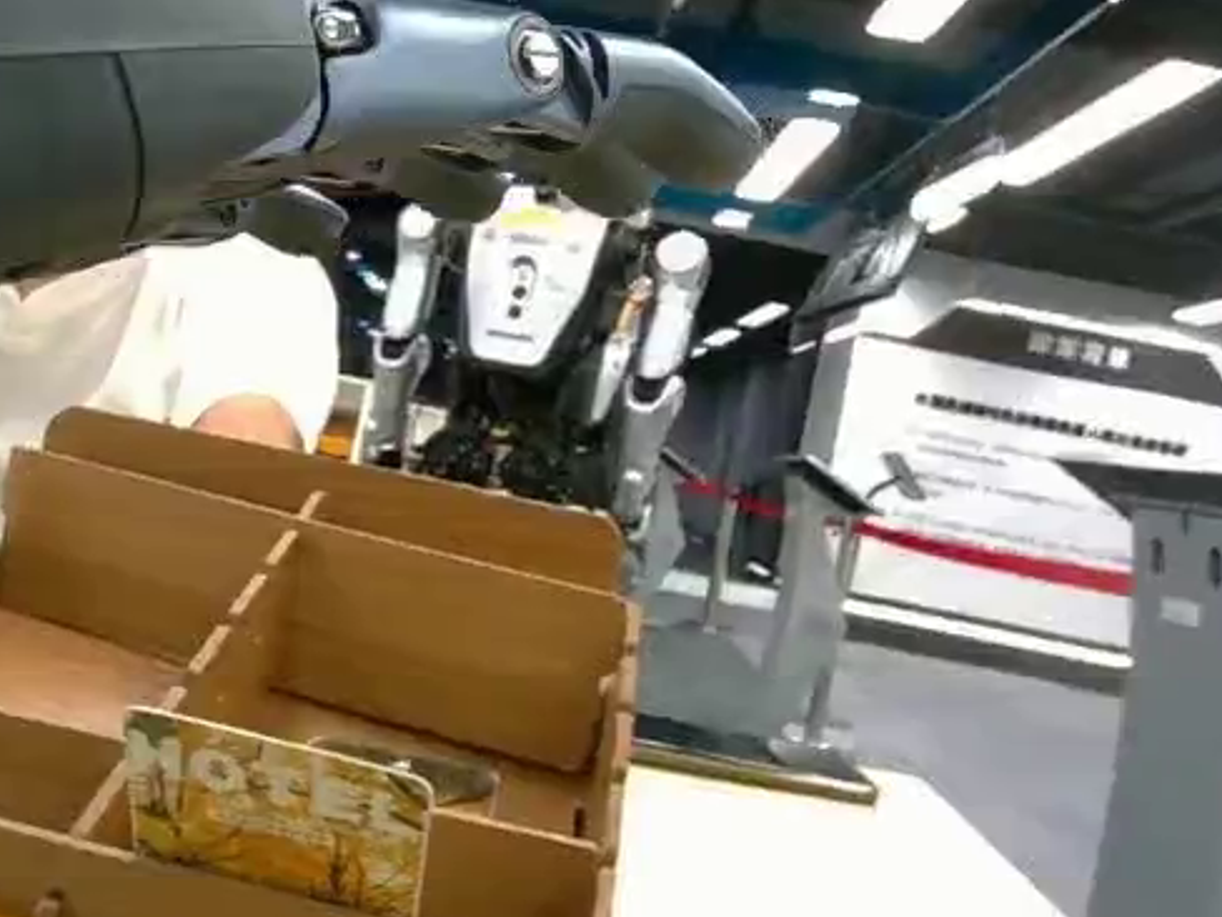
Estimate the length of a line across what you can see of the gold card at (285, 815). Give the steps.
True size ≈ 4.8 cm
Edges: (129, 775), (424, 851)
Size in the image = √((424 − 129)² + (851 − 775)²) = 305 px
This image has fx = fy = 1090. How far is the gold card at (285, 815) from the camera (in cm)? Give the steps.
Depth = focal length × true size ÷ size in the image = 1090 × 4.8 ÷ 305 = 17.2 cm
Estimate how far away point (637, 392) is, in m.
2.193
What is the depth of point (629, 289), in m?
2.263
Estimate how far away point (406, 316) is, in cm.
239.7
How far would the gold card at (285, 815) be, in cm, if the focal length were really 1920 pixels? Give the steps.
Depth = focal length × true size ÷ size in the image = 1920 × 4.8 ÷ 305 = 30.2 cm
